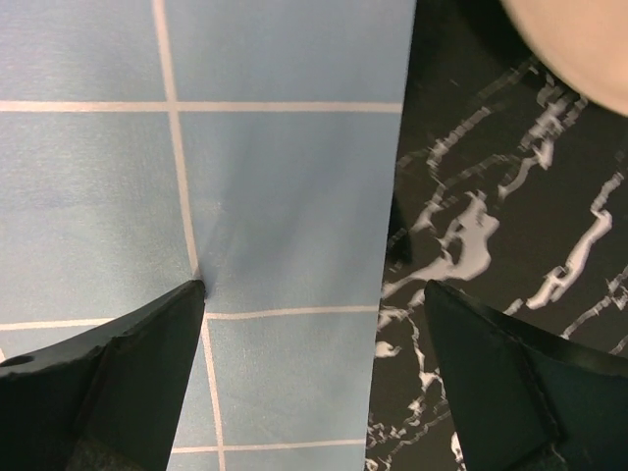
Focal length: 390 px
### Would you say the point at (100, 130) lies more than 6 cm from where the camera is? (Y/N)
Y

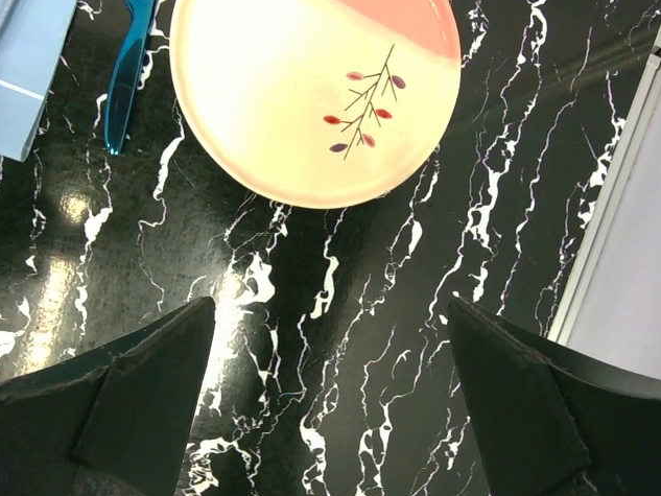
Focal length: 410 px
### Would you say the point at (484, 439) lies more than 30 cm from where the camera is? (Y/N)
N

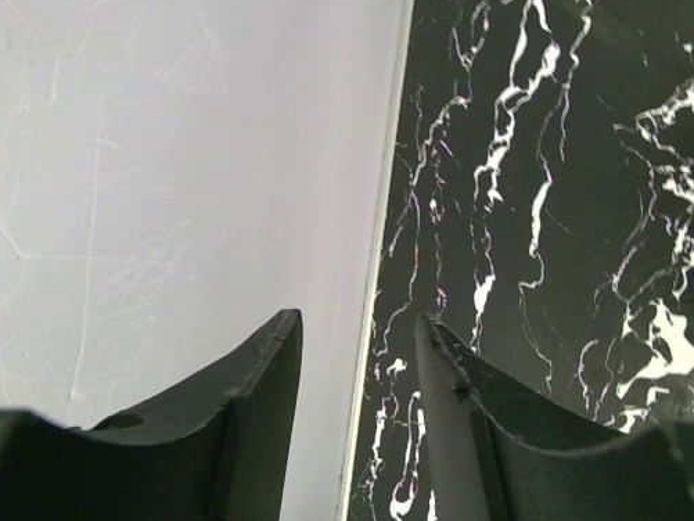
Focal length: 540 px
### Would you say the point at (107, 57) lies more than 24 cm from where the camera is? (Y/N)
Y

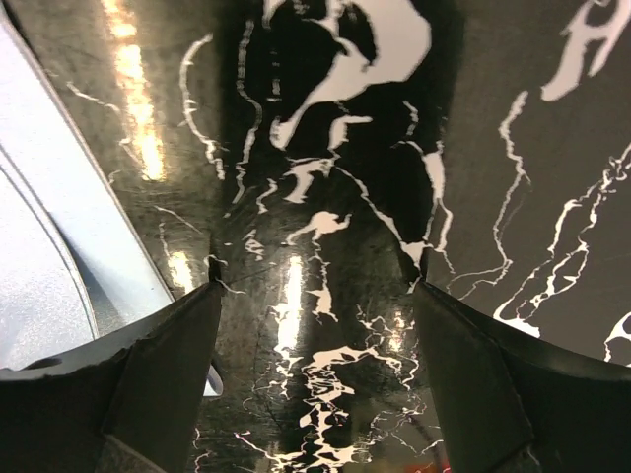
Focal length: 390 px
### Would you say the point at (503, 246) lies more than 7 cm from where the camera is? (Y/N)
Y

